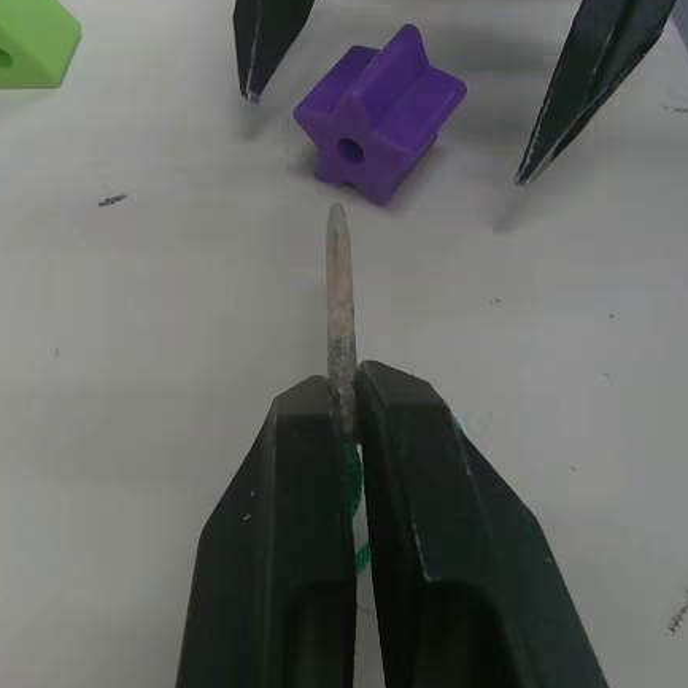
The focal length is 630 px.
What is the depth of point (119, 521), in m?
0.121
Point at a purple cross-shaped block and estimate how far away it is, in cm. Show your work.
Position in the image: (378, 107)
Edge pixels: (323, 180), (423, 48)
Size in the image = √((423 − 323)² + (180 − 48)²) = 166 px
Real size ≈ 3.9 cm
Distance from the camera = focal length × real size ÷ size in the image = 630 × 3.9 ÷ 166 = 14.8 cm
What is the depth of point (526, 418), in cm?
12.9
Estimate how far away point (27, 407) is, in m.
0.136
